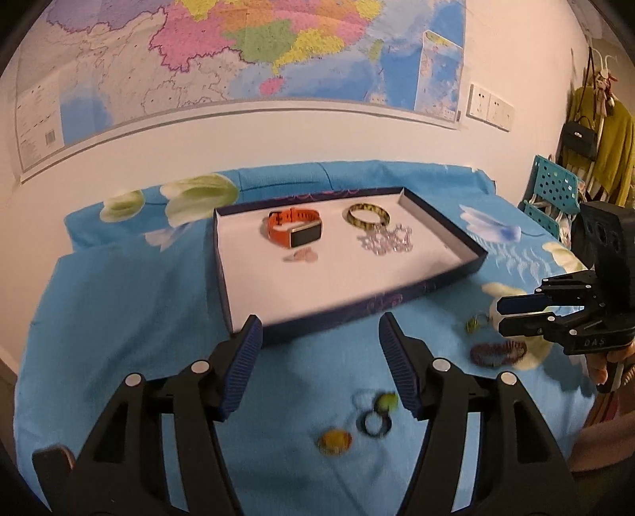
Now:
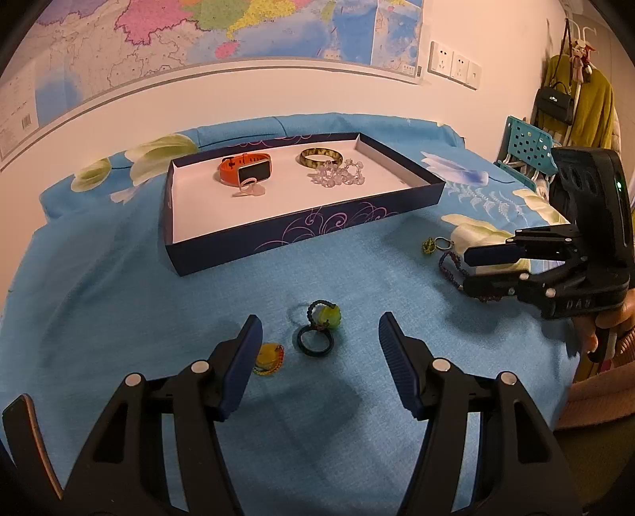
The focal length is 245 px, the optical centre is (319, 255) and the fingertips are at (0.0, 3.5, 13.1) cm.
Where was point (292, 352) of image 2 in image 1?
[356, 435]
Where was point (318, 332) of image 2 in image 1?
[379, 416]
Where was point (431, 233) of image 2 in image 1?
[473, 309]
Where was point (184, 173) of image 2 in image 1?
[227, 222]
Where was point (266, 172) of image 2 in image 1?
[317, 234]
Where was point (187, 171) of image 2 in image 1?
[230, 220]
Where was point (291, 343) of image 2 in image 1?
[355, 427]
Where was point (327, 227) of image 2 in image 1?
[383, 306]
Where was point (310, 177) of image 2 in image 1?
[359, 241]
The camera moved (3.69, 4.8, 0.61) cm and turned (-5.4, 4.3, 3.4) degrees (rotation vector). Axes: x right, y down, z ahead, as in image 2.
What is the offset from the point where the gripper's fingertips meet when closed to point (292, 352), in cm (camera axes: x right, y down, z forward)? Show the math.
In image 1: (356, 435)
Lens distortion: too large to triangulate
Estimated depth: about 13.6 cm
Right of the camera: about -1.6 cm
Down from the camera: about 5.7 cm
Offset = (right, down, depth) - fingertips = (-1.6, 5.7, 13.6) - (0.0, 3.5, 13.1) = (-1.6, 2.2, 0.5) cm
Between the fingers? no
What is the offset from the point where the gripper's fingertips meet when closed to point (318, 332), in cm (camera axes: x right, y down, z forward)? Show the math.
In image 1: (379, 416)
Lens distortion: too large to triangulate
Estimated depth: about 14.7 cm
Right of the camera = (x - centre x) * depth / focal length = (318 - 319) * 14.7 / 245 = -0.1 cm
Down from the camera = (y - centre y) * depth / focal length = (332 - 255) * 14.7 / 245 = 4.6 cm
Offset = (right, down, depth) - fingertips = (-0.1, 4.6, 14.7) - (0.0, 3.5, 13.1) = (-0.1, 1.1, 1.6) cm
Between the fingers? maybe
